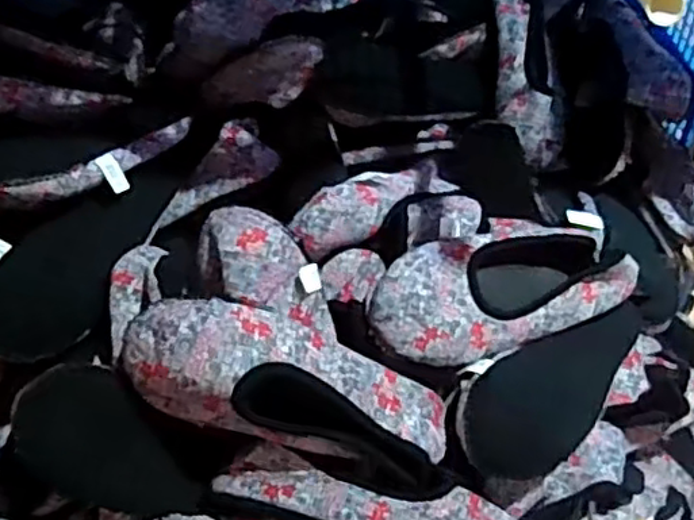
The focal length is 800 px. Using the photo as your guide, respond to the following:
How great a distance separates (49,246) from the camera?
0.69m

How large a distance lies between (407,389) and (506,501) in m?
0.12

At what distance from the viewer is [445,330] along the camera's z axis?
0.65 metres

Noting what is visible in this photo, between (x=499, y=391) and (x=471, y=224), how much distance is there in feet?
0.53

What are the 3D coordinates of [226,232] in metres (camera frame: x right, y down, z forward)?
(-0.092, -0.021, 0.621)

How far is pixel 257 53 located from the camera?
0.82 m

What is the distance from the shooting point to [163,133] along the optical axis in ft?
2.56

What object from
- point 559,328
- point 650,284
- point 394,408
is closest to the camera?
point 394,408

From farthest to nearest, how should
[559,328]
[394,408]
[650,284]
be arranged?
[650,284] > [559,328] > [394,408]

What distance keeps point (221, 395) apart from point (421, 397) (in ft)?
0.54

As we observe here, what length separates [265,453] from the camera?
63.2 cm

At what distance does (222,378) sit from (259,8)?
446 millimetres

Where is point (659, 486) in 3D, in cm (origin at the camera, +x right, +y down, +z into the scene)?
(28.4, 20.7, 71.0)

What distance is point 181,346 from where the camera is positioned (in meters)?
0.56

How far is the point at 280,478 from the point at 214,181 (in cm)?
31.3

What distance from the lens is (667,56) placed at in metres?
0.84

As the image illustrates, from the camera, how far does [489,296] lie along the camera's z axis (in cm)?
65.5

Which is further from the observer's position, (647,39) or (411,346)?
(647,39)

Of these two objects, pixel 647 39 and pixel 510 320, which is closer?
pixel 510 320

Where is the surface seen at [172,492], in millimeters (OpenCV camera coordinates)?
(-134, 179, 627)

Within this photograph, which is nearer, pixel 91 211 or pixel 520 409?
pixel 520 409

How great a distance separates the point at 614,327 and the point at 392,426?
0.805ft

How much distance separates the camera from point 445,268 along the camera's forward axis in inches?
25.89
